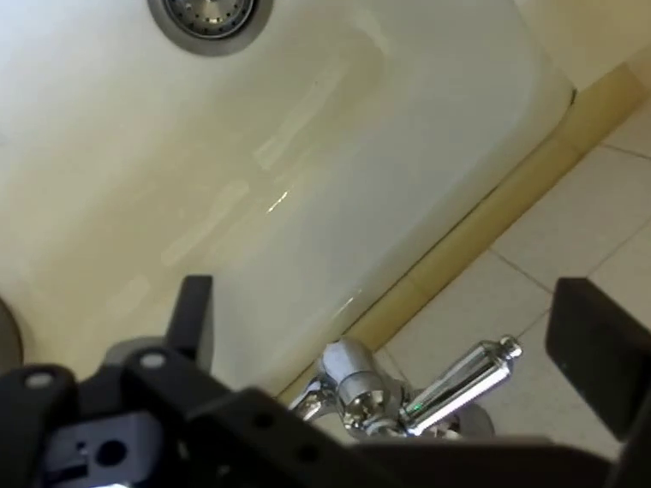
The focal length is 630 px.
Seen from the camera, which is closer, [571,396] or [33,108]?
[571,396]

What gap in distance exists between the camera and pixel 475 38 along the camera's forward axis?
51.5 centimetres

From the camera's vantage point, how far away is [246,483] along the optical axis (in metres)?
0.08

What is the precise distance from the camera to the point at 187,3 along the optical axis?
54.5 cm

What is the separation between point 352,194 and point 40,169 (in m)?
0.29

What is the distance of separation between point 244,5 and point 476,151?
0.24 metres

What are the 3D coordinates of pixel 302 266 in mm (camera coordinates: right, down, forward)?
(-23, 22, 603)

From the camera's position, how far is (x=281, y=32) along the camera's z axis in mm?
570

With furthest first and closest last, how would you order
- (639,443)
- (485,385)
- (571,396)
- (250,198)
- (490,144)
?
(250,198) → (490,144) → (571,396) → (485,385) → (639,443)

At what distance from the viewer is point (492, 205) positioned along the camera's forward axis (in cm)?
49.5

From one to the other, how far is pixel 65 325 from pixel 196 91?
265 mm

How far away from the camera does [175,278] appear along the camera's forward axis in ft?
2.02

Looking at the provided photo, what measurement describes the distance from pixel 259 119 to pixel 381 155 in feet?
0.40

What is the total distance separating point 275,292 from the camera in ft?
1.99

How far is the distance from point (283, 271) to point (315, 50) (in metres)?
0.21

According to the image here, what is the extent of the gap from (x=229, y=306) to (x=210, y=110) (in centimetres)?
19.6

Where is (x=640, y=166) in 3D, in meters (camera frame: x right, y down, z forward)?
(0.205, -0.051, 0.435)

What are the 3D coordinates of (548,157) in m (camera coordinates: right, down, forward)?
(0.165, -0.065, 0.489)

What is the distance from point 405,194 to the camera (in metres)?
0.55

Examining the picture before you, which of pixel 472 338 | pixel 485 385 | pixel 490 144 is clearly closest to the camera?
pixel 485 385

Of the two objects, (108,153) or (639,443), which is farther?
(108,153)

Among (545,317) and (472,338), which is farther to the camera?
(472,338)

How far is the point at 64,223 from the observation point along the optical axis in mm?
571
